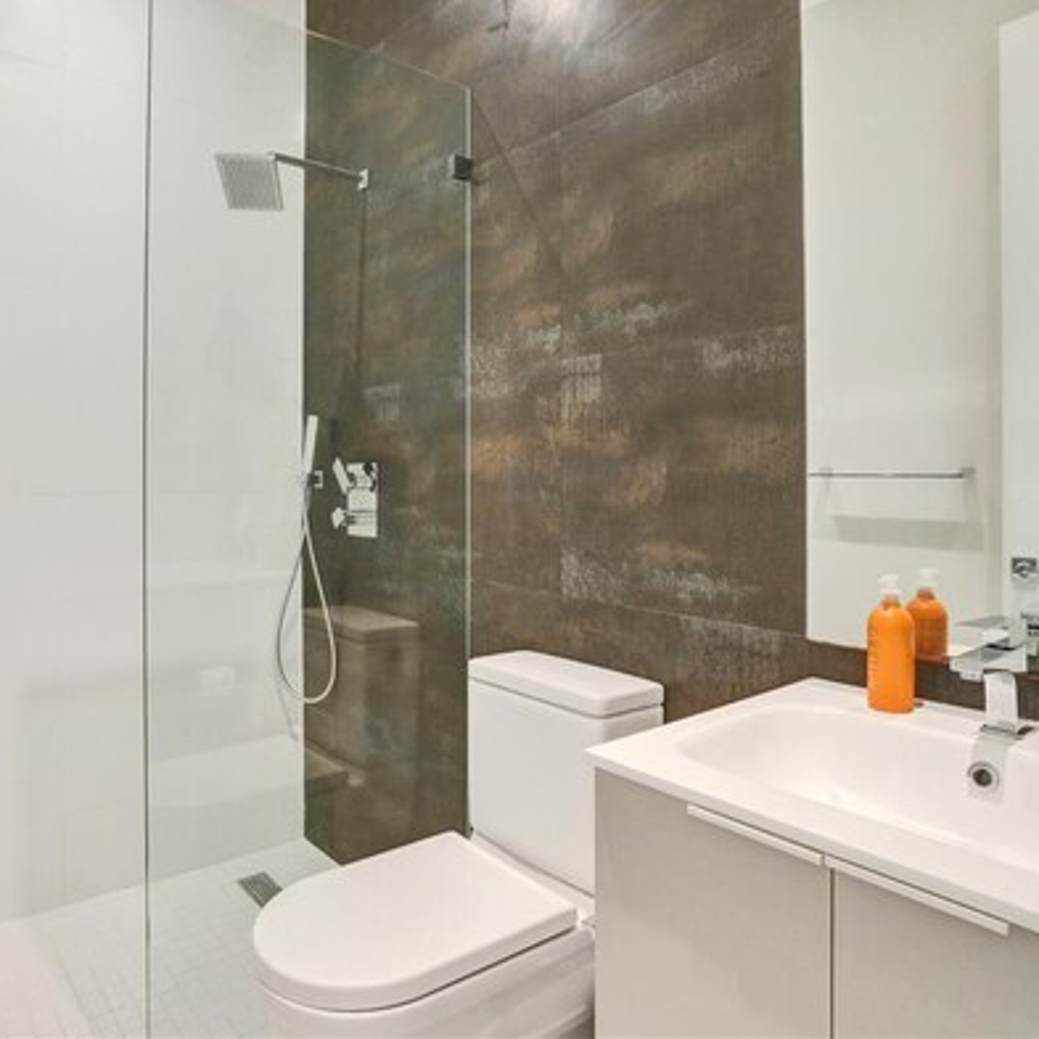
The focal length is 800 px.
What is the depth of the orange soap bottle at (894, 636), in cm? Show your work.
Edge pixels: (892, 575), (892, 713)
Real span ≈ 20.9 cm
Span in the image = 713 - 575 = 138 px
Distance = focal length · real span / span in the image = 800 · 20.9 / 138 = 121.2 cm
